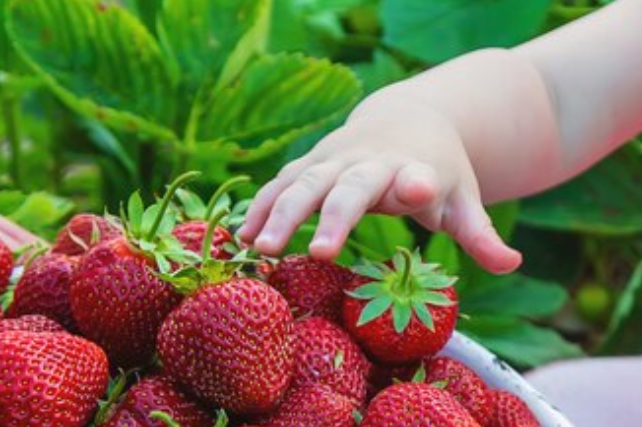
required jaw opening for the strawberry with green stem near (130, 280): 2.9 cm
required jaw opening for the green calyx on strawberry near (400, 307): 3.2 cm
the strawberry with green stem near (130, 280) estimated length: 5.3 cm
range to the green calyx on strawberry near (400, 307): 67.9 cm
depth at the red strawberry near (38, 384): 64.3 cm
